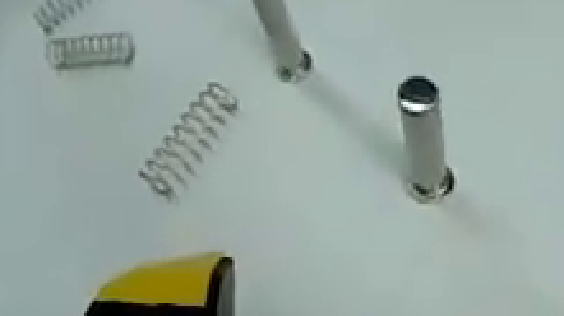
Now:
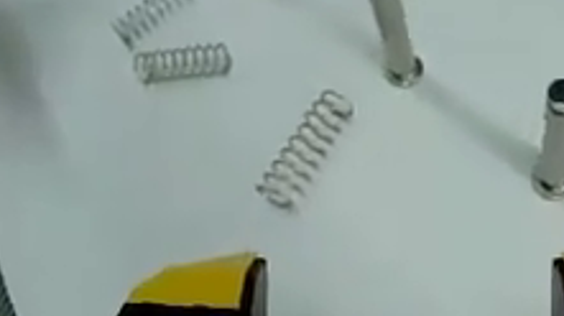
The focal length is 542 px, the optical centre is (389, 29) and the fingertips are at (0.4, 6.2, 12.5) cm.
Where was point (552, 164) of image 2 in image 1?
[422, 166]
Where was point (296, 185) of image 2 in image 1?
[178, 174]
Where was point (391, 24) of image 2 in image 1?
[274, 17]
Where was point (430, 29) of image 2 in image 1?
[323, 25]
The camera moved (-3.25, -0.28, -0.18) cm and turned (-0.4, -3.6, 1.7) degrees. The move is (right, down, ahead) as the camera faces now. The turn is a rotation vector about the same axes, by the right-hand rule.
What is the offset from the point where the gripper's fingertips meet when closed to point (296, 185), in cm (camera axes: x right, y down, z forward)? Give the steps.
In image 1: (178, 174)
Lens distortion: too large to triangulate
Estimated depth ≈ 20.8 cm
Right of the camera ≈ -3.7 cm
Down from the camera ≈ 6.2 cm
Offset = (right, down, depth) - fingertips = (-3.7, 6.2, 20.8) - (0.4, 6.2, 12.5) = (-4.1, 0.0, 8.3) cm
Between the fingers? no
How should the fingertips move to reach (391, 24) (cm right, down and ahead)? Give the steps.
In image 1: (274, 17)
Lens distortion: small
With the camera's turn undone = (274, 17) rotated by (0.4, 3.6, -1.7) degrees = (309, 16)
Parallax in x = 309 - 391 = -82 px
Pixels from centre = 309 - 389 = -80 px
Depth = (focal length × move right - pixels from centre × move ahead) / parallax = (542 × (-3.25) - (-80) × (-0.18)) / (-82) = (-1761.5 - 14.4) / (-82) = -1775.9 / (-82) = 21.7 cm
Right of the camera = (x - centre x) × depth / focal length = (391 - 389) × 21.7 / 542 = 0.1 cm
Down from the camera = (y - centre y) × depth / focal length = (24 - 29) × 21.7 / 542 = -0.2 cm
Offset = (right, down, depth) - fingertips = (0.1, -0.2, 21.7) - (0.4, 6.2, 12.5) = (-0.3, -6.4, 9.2) cm
Between the fingers? no
